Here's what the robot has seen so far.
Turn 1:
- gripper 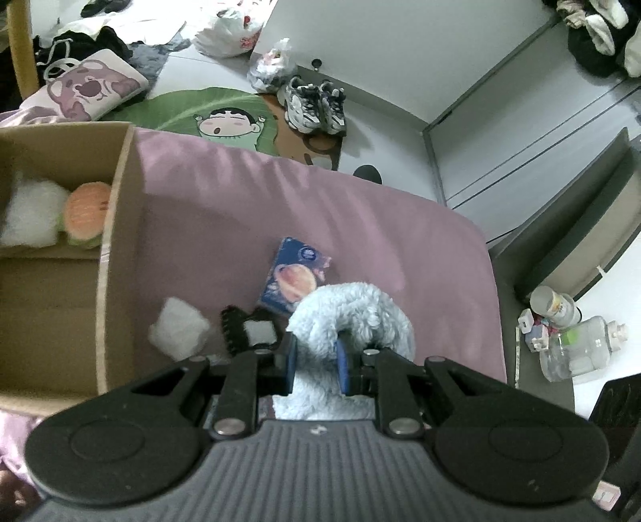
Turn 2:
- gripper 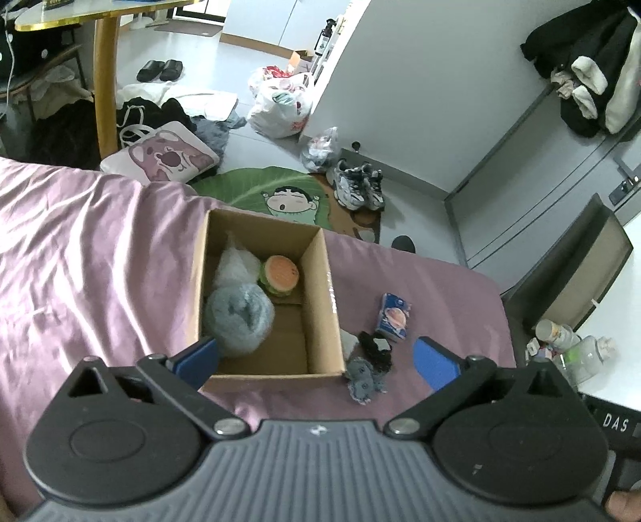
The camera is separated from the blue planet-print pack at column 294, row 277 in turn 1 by 263 millimetres.
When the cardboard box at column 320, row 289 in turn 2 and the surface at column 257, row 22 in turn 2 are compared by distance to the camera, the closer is the cardboard box at column 320, row 289 in turn 2.
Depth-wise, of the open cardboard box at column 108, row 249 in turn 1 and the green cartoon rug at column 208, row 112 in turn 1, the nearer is the open cardboard box.
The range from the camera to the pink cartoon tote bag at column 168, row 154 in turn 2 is 894 millimetres.
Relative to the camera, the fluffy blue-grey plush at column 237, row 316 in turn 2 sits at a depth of 308 millimetres.
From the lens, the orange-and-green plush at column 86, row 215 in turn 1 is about 180 millimetres away.
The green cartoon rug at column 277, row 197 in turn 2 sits 1118 millimetres from the camera.
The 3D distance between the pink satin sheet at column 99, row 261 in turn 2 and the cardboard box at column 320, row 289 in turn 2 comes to 306 millimetres.
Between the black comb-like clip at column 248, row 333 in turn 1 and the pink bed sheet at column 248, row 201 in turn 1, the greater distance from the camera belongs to the pink bed sheet.
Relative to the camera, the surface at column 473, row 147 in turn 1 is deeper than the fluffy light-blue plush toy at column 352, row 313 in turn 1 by 879 millimetres.
